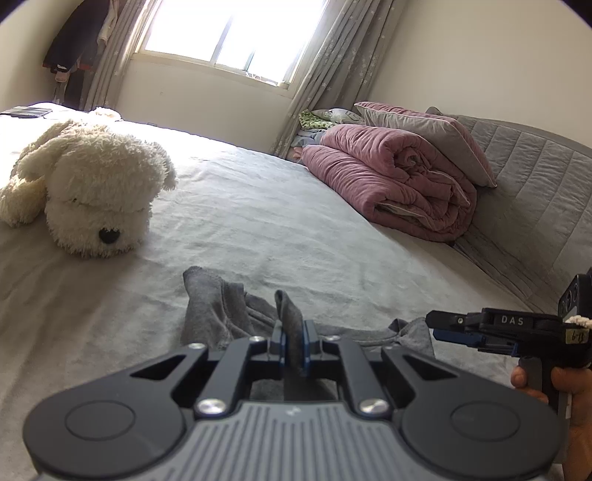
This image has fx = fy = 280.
| farther from lens, the grey garment at [218, 313] or the rolled pink quilt at [392, 177] | the rolled pink quilt |
| the pale bed sheet at [258, 229] z distance from camera | 41.4 centimeters |
| the pillow at [451, 143] distance from viewpoint | 73.2 centimeters |
| distance camera to the white plush dog at [92, 192] | 19.0 centimeters |
| camera-to-point at [495, 342] distance | 20.7 centimeters |
